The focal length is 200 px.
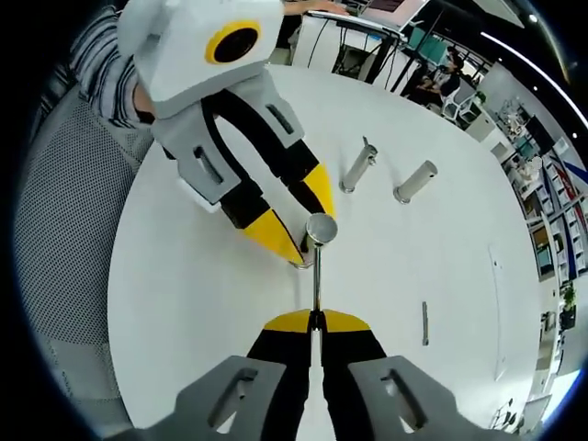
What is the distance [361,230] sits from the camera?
0.20 m

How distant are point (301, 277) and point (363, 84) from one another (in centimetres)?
46.8

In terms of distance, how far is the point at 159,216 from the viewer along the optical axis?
0.503 feet

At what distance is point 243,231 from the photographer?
0.11m

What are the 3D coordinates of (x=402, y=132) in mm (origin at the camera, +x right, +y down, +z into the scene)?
(187, -177, 309)

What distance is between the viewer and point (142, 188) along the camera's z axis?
6.25 inches

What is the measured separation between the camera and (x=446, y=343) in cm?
16.0

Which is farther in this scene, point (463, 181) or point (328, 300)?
point (463, 181)

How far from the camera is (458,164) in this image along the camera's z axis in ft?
1.09

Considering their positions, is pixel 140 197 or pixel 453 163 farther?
pixel 453 163

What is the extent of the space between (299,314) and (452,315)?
22.0 centimetres

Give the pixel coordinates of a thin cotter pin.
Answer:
(316, 279)

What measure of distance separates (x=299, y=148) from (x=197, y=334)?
0.17m

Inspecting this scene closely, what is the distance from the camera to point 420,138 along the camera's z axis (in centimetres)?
32.2

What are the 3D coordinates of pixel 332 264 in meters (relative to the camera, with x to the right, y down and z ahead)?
(0.024, 0.036, 0.175)

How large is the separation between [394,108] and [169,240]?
0.48 metres

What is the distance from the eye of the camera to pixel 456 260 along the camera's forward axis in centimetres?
21.3

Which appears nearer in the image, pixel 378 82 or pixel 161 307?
pixel 161 307
